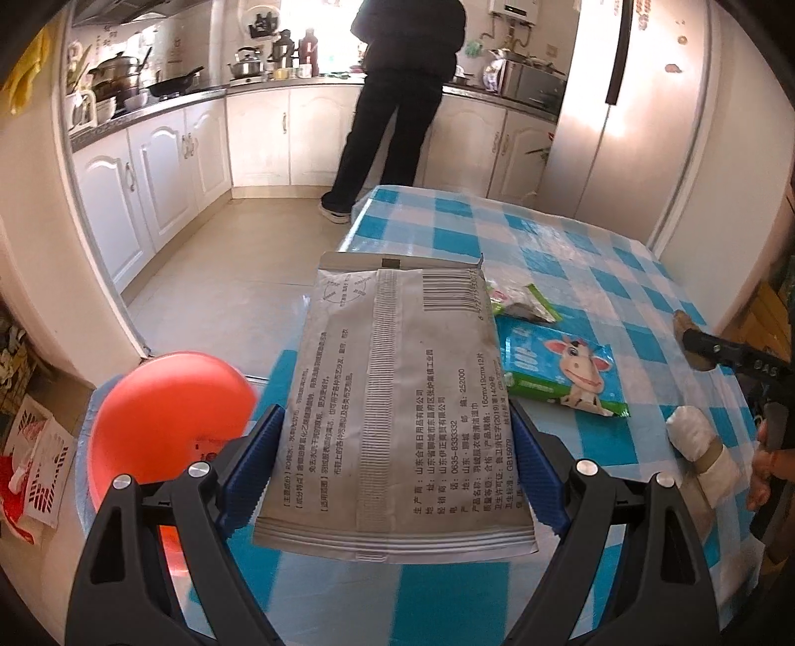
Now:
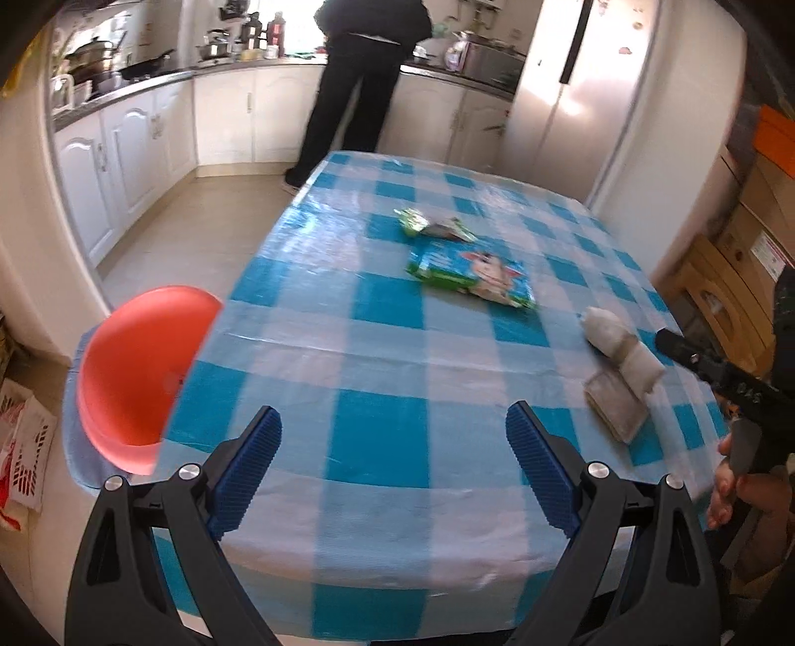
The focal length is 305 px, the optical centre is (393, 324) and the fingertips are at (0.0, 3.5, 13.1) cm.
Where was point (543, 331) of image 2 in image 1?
[632, 442]
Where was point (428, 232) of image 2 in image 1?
[507, 313]
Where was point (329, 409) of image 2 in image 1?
[391, 585]
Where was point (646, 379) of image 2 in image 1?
[723, 490]
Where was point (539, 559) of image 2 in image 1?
out of view
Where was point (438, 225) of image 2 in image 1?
[519, 304]
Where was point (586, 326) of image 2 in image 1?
[673, 429]
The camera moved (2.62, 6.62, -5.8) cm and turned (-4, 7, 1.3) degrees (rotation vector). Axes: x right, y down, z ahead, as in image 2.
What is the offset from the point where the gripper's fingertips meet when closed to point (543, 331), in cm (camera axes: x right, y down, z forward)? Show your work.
Same point in image 1: (632, 442)
Lens distortion: too large to triangulate
Estimated depth ≈ 25.0 cm
Right of the camera ≈ 13.5 cm
Down from the camera ≈ 0.6 cm
Offset = (right, down, depth) - fingertips = (13.5, 0.6, 25.0) - (0.0, 3.5, 13.1) = (13.5, -2.9, 11.9) cm
Between the fingers? no
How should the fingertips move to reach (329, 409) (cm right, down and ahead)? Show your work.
Same point in image 1: (391, 585)
Lens distortion: too large to triangulate
Estimated depth ≈ 16.8 cm
Right of the camera ≈ -3.7 cm
Down from the camera ≈ 4.9 cm
Offset = (right, down, depth) - fingertips = (-3.7, 4.9, 16.8) - (0.0, 3.5, 13.1) = (-3.7, 1.4, 3.7) cm
Between the fingers? no
